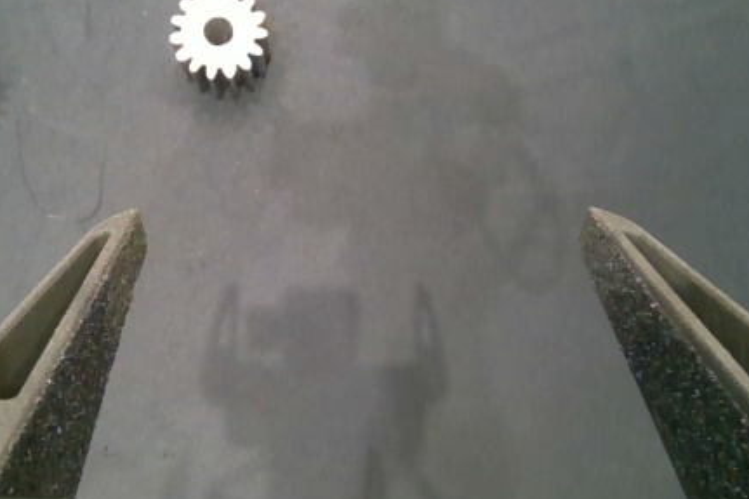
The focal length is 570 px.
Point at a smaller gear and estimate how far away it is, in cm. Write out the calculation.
Position in the image: (219, 37)
Endpoints: (173, 45), (266, 34)
Size in the image = sqrt((266 - 173)**2 + (45 - 34)**2) = 94 px
Real size ~ 4.8 cm
Distance = focal length * real size / size in the image = 570 * 4.8 / 94 = 29.1 cm
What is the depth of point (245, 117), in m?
0.32
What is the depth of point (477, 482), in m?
0.31
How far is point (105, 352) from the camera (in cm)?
10.7
